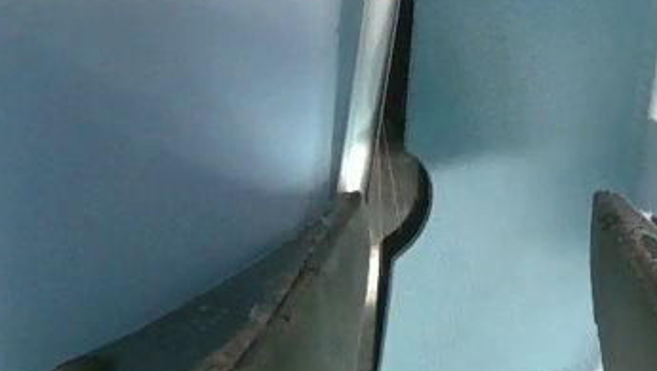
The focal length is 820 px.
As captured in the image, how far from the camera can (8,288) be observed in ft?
0.339

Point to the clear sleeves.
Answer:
[111,126]

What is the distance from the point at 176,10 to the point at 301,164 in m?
0.033

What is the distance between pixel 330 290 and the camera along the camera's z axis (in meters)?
0.116

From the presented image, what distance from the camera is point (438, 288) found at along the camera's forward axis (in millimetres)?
166

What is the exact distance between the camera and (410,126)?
148 millimetres

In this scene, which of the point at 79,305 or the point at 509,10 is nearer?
the point at 79,305

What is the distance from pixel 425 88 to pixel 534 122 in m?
0.025

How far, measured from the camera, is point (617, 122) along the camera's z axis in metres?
0.163

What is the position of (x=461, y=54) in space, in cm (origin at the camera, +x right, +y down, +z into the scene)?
(2.4, -2.4, 14.7)

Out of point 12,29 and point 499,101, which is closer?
point 12,29

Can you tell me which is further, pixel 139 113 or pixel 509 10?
pixel 509 10

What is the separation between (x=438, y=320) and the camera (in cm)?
16.9

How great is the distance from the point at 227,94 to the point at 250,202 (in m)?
0.017

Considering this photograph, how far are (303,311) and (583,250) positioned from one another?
9.4cm

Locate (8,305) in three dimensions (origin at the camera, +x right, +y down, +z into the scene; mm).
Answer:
(-36, 13, 104)

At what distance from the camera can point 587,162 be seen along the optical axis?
164 millimetres

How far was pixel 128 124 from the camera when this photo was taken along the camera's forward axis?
107 millimetres
